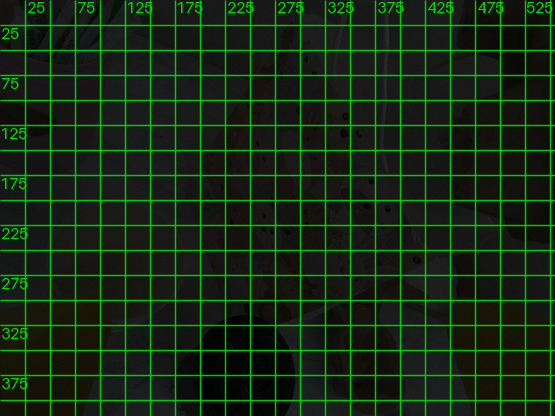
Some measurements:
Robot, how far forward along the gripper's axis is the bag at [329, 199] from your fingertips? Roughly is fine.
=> approx. 16 centimetres
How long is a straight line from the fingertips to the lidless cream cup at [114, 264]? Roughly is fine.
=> approx. 27 centimetres
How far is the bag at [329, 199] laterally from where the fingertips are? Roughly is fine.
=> right: 4 centimetres
